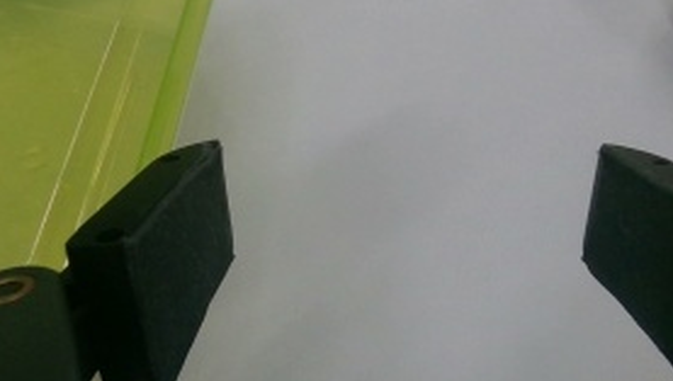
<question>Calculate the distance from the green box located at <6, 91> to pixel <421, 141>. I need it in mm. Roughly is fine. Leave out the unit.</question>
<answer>152</answer>
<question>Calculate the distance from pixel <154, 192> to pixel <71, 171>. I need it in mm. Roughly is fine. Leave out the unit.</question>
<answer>117</answer>
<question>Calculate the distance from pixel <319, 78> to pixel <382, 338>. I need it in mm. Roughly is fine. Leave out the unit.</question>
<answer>105</answer>
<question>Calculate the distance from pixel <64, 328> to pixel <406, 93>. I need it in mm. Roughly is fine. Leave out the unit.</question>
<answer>176</answer>
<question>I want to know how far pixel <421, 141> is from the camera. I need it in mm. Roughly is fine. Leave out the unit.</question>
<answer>211</answer>
